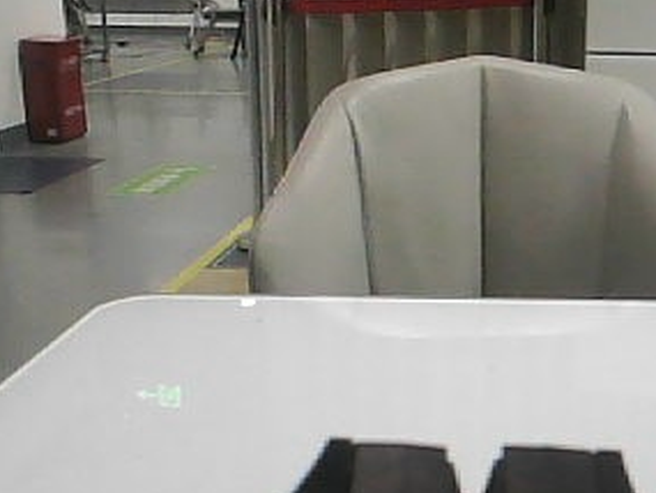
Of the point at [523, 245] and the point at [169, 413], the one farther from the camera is the point at [523, 245].
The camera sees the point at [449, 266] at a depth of 117.1 cm.
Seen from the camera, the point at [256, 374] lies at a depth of 77.4 cm.
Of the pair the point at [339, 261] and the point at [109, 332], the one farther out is the point at [339, 261].
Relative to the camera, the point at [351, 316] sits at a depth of 88.4 cm.
